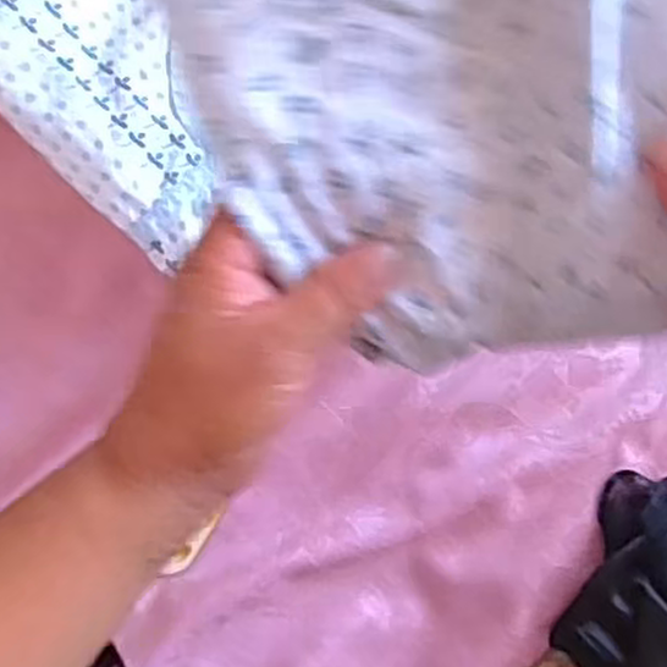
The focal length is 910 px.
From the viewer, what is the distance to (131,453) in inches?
11.91

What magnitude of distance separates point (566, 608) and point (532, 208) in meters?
0.343

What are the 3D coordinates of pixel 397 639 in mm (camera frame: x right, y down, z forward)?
(44, 187, 588)

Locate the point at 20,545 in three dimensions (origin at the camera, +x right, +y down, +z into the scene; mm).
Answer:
(-93, 62, 299)

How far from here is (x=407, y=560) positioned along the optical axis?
1.892 feet

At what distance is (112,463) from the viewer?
0.997 feet

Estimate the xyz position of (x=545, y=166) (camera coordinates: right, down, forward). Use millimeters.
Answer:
(77, -60, 314)

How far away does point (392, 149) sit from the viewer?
29.3 cm

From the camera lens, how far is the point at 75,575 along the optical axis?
0.297 meters

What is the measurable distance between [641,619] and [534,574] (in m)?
0.073

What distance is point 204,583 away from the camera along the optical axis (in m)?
0.571

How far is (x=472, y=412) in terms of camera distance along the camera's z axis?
1.817ft

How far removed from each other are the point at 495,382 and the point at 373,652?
0.183m

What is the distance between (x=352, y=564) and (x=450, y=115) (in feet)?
1.153

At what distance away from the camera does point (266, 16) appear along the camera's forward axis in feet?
0.927

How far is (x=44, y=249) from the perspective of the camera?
1.800 ft
